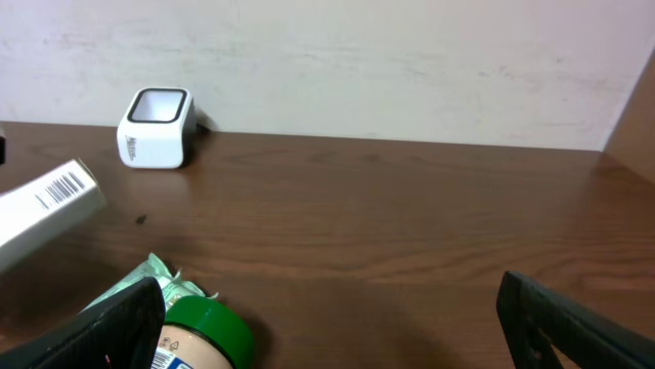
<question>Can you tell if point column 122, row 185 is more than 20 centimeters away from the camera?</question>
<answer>yep</answer>
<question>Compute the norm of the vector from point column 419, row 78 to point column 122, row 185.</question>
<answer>Somewhere around 47.5 centimeters.</answer>
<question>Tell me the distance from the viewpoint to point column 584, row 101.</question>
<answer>The depth is 57.3 centimeters.</answer>
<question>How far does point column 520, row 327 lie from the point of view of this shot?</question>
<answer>I'd estimate 8.5 centimeters.</answer>
